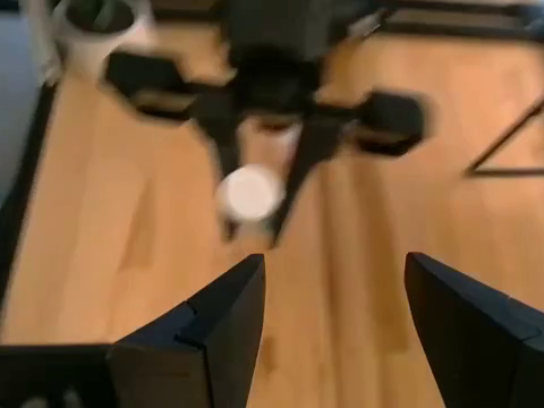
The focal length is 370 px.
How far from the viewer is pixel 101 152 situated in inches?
17.76

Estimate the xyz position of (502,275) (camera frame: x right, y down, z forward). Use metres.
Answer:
(0.272, 0.085, 0.407)

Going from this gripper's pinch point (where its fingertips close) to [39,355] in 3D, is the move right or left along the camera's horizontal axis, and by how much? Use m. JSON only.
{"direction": "left", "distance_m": 0.043}

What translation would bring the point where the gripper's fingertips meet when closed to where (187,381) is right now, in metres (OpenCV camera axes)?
(-0.033, 0.007, -0.054)

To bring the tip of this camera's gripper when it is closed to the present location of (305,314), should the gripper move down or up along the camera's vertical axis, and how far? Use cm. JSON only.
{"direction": "down", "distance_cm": 9.7}

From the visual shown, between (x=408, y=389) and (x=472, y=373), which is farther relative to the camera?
(x=408, y=389)

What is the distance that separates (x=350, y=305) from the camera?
0.39 metres

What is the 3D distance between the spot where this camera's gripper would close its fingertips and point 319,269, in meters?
0.30

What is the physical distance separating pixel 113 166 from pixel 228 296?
0.41 metres

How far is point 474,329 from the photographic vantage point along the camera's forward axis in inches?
2.67

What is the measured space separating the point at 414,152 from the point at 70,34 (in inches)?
16.97

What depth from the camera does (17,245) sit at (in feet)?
1.32

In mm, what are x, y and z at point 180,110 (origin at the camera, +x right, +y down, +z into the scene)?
(-55, -57, 229)

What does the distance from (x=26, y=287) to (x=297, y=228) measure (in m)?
0.28

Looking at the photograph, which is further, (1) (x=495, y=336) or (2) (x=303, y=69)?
(2) (x=303, y=69)

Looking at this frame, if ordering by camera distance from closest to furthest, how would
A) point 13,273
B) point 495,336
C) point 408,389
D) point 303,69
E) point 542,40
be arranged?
point 495,336
point 303,69
point 408,389
point 13,273
point 542,40

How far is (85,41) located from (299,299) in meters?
0.37

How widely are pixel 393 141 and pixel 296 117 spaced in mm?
62

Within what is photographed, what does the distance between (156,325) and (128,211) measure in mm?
382

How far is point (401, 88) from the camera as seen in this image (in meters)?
0.51

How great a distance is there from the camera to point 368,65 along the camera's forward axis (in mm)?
526

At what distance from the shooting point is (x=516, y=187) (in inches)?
17.91

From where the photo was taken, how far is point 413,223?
429 millimetres

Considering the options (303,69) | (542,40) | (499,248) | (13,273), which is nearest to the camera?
(303,69)

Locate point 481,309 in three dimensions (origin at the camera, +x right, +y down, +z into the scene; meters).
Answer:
(0.040, 0.020, 0.066)

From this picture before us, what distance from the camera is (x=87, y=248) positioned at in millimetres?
404

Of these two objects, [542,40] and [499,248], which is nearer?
[499,248]
